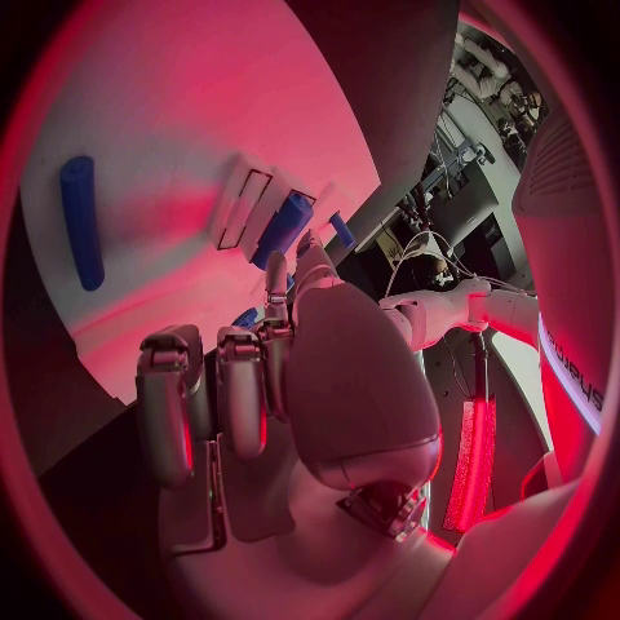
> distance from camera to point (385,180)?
28.1 cm.
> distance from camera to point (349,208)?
25.8 cm.
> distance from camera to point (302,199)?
12.1 cm.
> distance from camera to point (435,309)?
33.9 cm.
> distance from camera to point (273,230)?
12.5 cm.
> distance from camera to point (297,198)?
11.6 cm.
